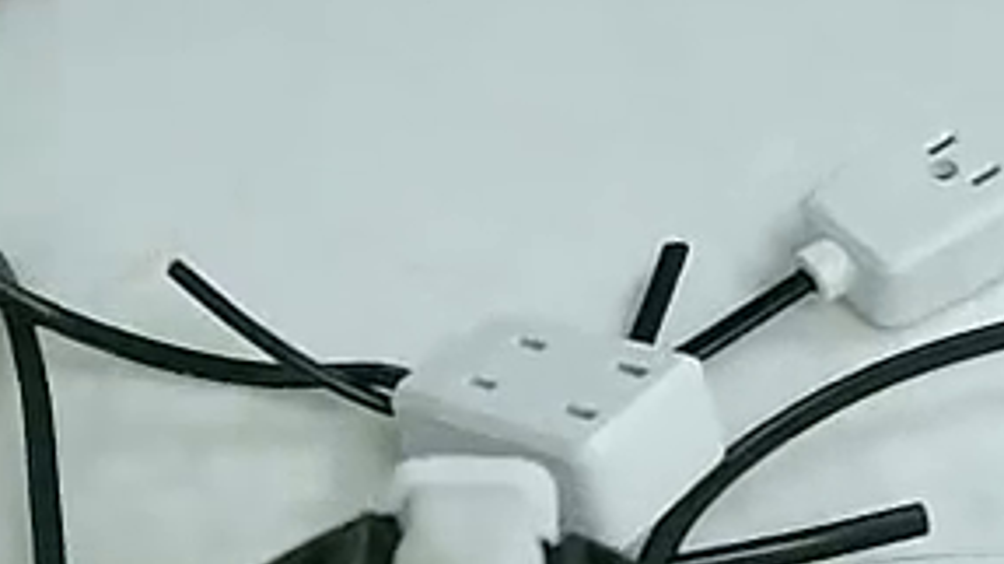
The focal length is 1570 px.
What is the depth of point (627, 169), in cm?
33.7
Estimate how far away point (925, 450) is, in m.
0.28
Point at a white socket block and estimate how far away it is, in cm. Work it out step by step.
Location: (620, 415)
Opposite edges: (436, 356), (701, 475)
Size in pixels = sqrt((701 - 436)**2 + (475 - 356)**2) = 290 px
Physical size ~ 5.0 cm
Distance from the camera = focal length * physical size / size in pixels = 1570 * 5.0 / 290 = 27.1 cm
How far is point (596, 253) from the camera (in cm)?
31.8
